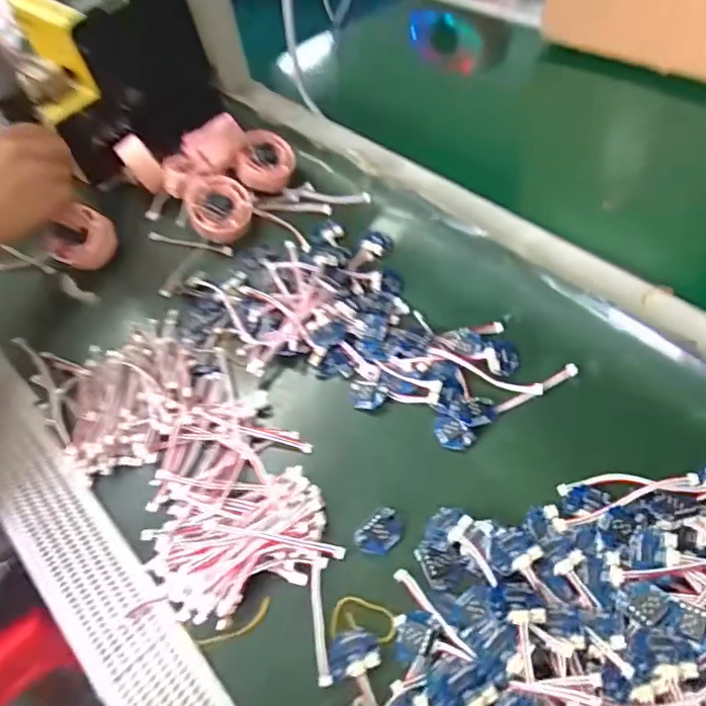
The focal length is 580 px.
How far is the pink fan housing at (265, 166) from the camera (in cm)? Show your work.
Endpoints: (265, 129), (265, 194)
Actual size: about 6.2 cm
Apparent size = 194 - 129 = 65 px
Distance = focal length * actual size / apparent size = 580 * 6.2 / 65 = 55.3 cm
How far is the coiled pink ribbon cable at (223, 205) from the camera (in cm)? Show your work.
Endpoints: (184, 208), (254, 208)
Actual size: about 6.4 cm
Apparent size = 254 - 184 = 70 px
Distance = focal length * actual size / apparent size = 580 * 6.4 / 70 = 53.0 cm
